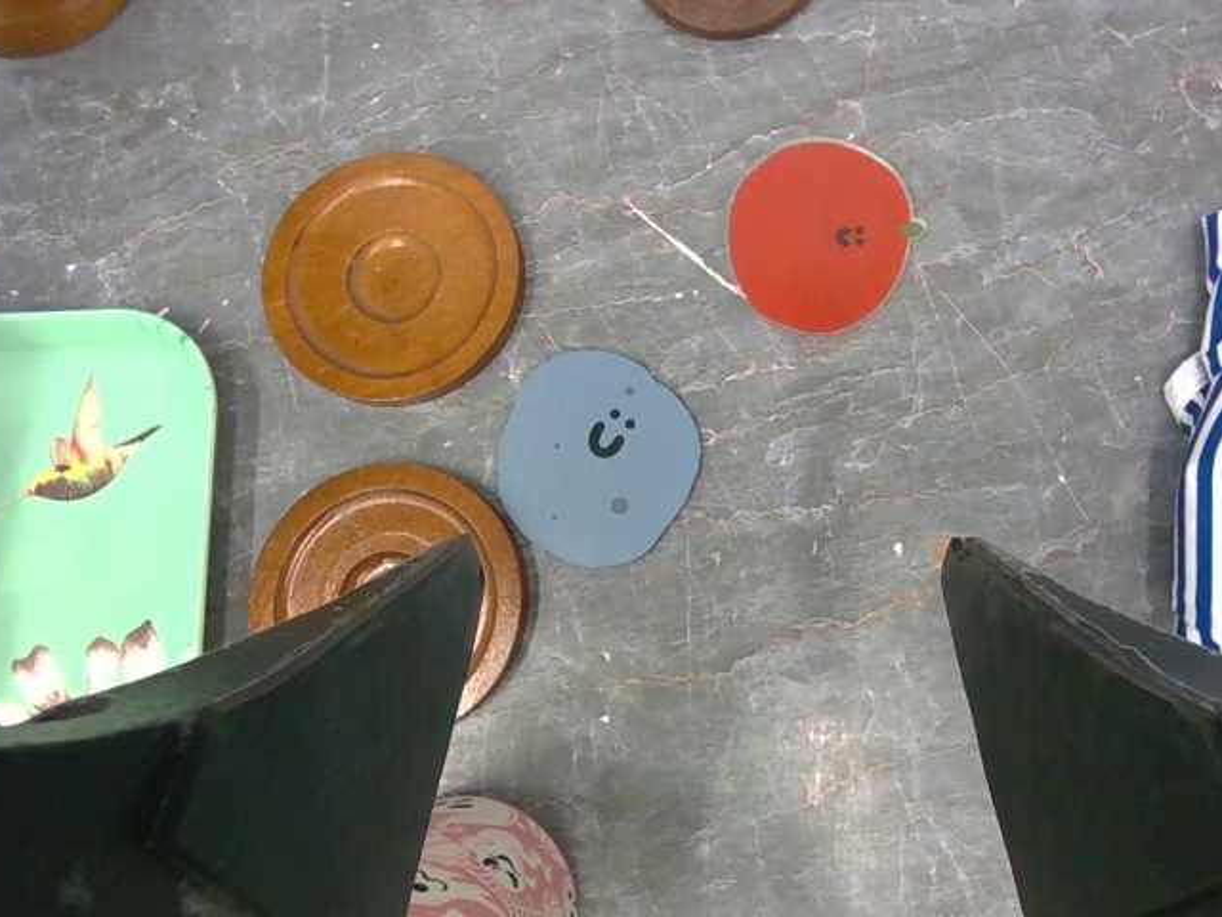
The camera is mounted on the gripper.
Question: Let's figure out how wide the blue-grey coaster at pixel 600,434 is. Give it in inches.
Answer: roughly 3.1 in

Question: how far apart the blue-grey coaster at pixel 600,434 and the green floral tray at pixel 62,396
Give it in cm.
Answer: roughly 23.0 cm

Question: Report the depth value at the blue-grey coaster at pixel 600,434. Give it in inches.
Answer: roughly 13.3 in

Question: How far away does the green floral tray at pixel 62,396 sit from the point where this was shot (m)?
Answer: roughly 0.346 m

